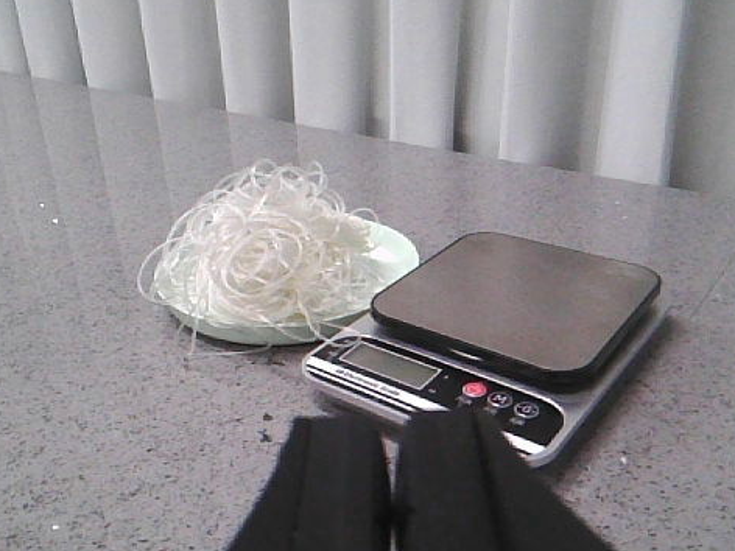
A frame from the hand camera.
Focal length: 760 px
Tell me if the spot at (x=287, y=364) is beyond 100 centimetres from the camera. -> No.
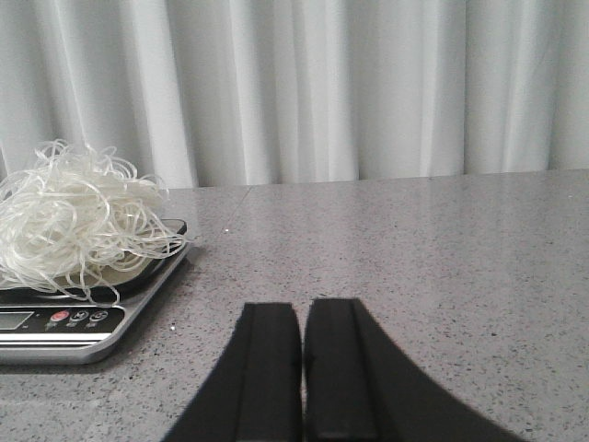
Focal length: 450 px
Tell me if the spot at (x=455, y=75) is beyond 30 centimetres from the camera. -> Yes.
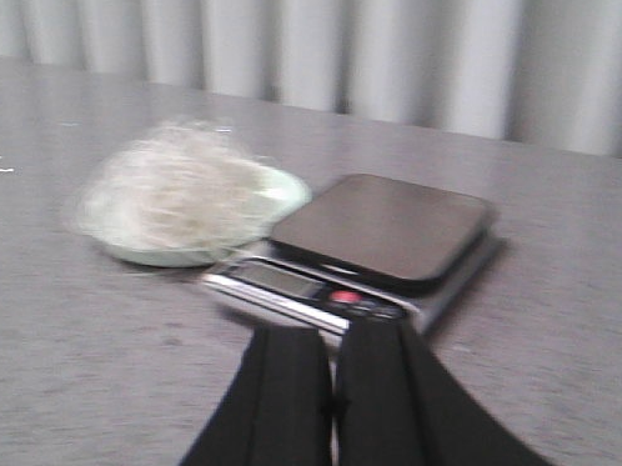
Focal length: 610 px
Tell me if the spot at (x=153, y=306) is beyond 20 centimetres from the camera. -> Yes.
